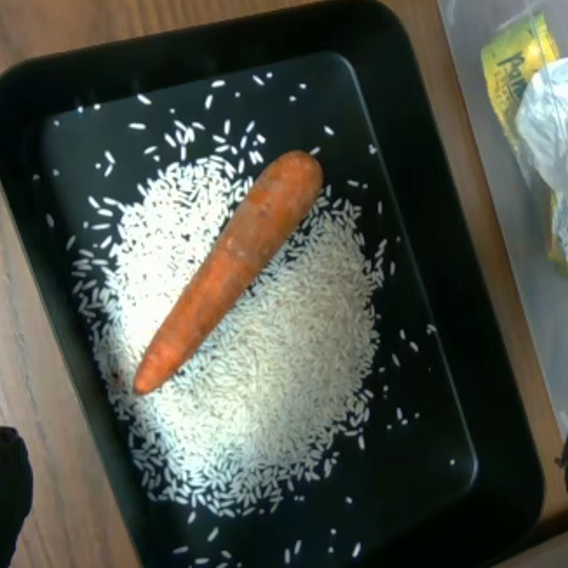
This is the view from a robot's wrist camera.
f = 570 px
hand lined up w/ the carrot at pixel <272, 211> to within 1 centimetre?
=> no
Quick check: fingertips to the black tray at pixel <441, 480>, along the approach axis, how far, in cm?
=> Around 14.9 centimetres forward.
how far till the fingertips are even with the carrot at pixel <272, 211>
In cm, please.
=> I'd say 16.2 centimetres.
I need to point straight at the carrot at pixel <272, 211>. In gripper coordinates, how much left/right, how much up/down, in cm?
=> To line the gripper up with the carrot at pixel <272, 211> in its own frame, it should move 0.9 centimetres to the left and 2.1 centimetres down.
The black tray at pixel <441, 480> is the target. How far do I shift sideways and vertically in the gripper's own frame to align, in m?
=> It's 0.080 metres to the right and 0.170 metres down.
